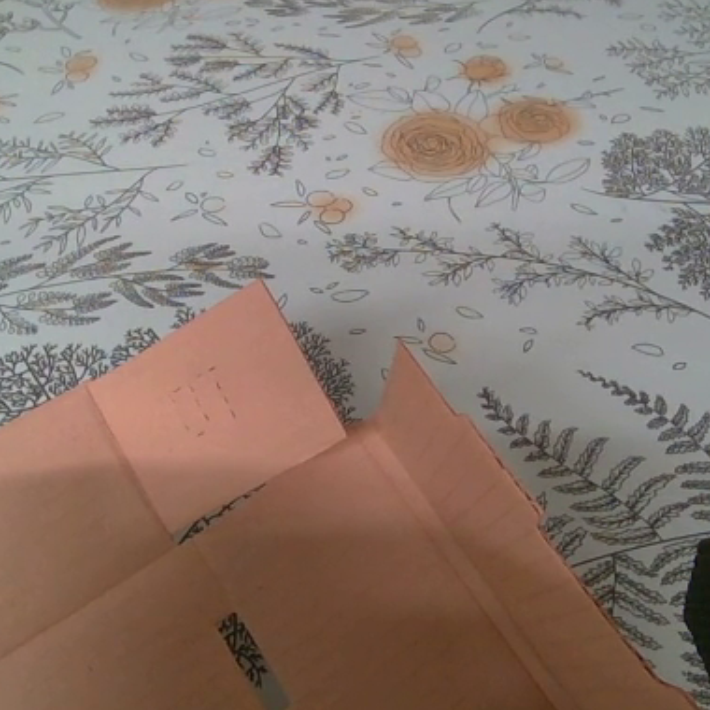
Relative to my fingers, the pink sheet @ x=286, y=583 is on my left.
In the wrist camera image, pointing straight at the pink sheet @ x=286, y=583 requires the gripper to move down.
Only counting the approach direction, the pink sheet @ x=286, y=583 is forward of the fingertip plane by 52mm.
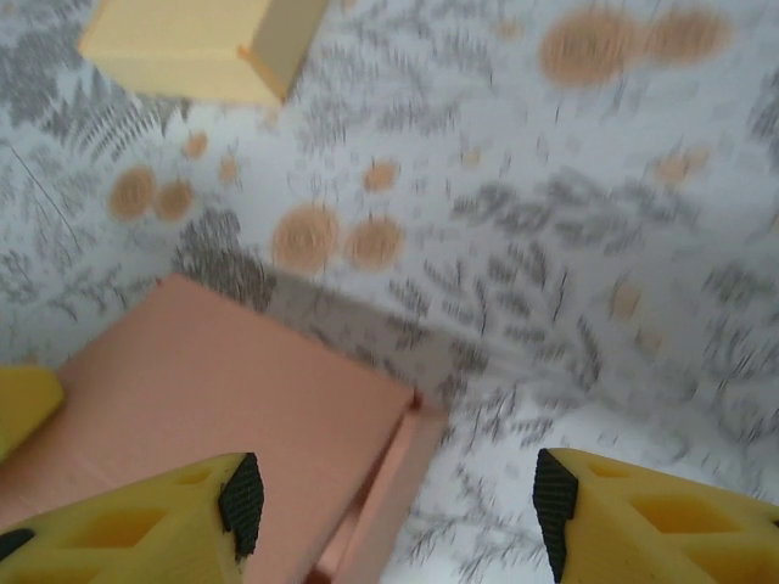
Relative to my fingers, the yellow box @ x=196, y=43 is on my left.
In the wrist camera image, pointing straight at the yellow box requires the gripper to move up.
Only counting the approach direction, the yellow box is forward of the fingertip plane by 237mm.
